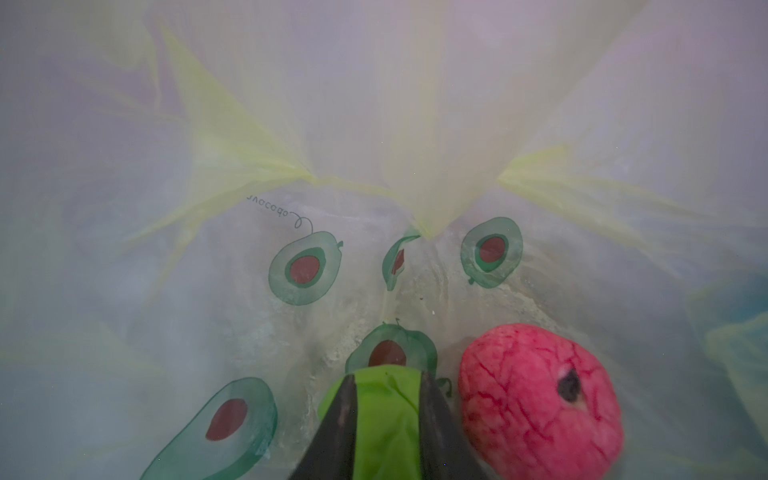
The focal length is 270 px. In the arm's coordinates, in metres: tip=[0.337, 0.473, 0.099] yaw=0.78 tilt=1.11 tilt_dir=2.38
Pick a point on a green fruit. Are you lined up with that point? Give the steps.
Green fruit: pixel (382, 424)
Spot straight below the gripper: (383, 387)
Offset right in the image ≈ 0.000 m
Offset up in the image ≈ -0.010 m
Image right, in the arm's axes = (cos(yaw), sin(yaw)) = (cos(0.78), sin(0.78)) = (0.711, 0.703)
Image up, in the arm's axes = (-sin(yaw), cos(yaw)) = (-0.703, 0.711)
Move = offset right * image right + offset up * image up = 0.000 * (0.711, 0.703) + (-0.010) * (-0.703, 0.711) = (0.007, -0.007) m
New position = tip + move = (0.337, 0.473) + (0.007, -0.007) = (0.344, 0.466) m
Length of the move = sqrt(0.007^2 + (-0.007)^2) = 0.010 m
Lined up (within 0.02 m)? 0.010 < 0.02, so yes
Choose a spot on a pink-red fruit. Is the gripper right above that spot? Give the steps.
Pink-red fruit: pixel (540, 399)
Spot straight below the gripper: (383, 387)
Offset right in the image ≈ 0.067 m
Offset up in the image ≈ 0.000 m
Image right, in the arm's axes = (cos(yaw), sin(yaw)) = (cos(0.78), sin(0.78)) = (0.711, 0.703)
Image up, in the arm's axes = (-sin(yaw), cos(yaw)) = (-0.703, 0.711)
Move = offset right * image right + offset up * image up = 0.067 * (0.711, 0.703) + 0.000 * (-0.703, 0.711) = (0.048, 0.047) m
New position = tip + move = (0.337, 0.473) + (0.048, 0.047) = (0.385, 0.520) m
Length of the move = sqrt(0.048^2 + 0.047^2) = 0.067 m
Lined up (within 0.02 m)? 0.067 >= 0.02, so no
